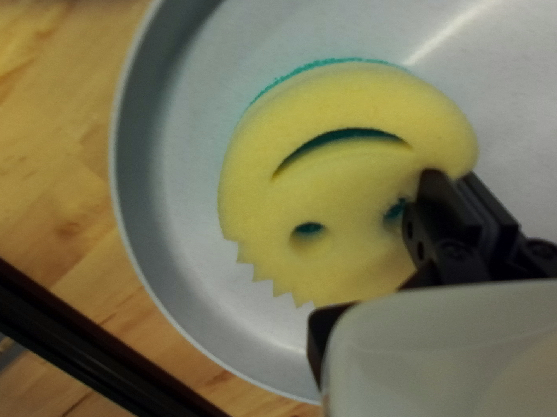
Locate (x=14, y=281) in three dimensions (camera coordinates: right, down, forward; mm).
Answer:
(-137, 38, 213)

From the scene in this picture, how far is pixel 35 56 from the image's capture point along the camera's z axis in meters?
0.165

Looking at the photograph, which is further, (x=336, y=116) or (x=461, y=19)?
(x=461, y=19)

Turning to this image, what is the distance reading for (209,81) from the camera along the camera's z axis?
16.7 centimetres

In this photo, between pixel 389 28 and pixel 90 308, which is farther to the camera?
pixel 90 308

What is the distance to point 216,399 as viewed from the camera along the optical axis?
0.857ft

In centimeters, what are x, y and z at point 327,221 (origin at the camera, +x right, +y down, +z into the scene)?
(1.9, 0.5, 15.7)

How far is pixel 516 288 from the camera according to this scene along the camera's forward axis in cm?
7.8

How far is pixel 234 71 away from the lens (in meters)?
0.165

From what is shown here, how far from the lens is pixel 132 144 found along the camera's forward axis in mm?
165

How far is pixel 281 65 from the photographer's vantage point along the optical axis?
6.45 inches

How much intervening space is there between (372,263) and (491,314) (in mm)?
97

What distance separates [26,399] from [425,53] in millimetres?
301

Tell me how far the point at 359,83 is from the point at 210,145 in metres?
0.075

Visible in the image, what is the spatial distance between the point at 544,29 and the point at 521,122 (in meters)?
0.037

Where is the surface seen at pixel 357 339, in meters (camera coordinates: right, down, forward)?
(0.014, 0.023, 0.071)

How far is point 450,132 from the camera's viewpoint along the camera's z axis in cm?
13.8

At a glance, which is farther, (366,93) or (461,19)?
(461,19)

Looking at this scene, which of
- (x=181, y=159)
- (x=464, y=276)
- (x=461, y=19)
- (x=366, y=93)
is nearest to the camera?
(x=464, y=276)

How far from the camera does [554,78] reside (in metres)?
0.167

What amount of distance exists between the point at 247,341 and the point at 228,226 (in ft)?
0.302

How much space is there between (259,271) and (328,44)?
9.5 centimetres

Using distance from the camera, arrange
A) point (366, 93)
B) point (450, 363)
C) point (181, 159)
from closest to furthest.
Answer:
point (450, 363) → point (366, 93) → point (181, 159)
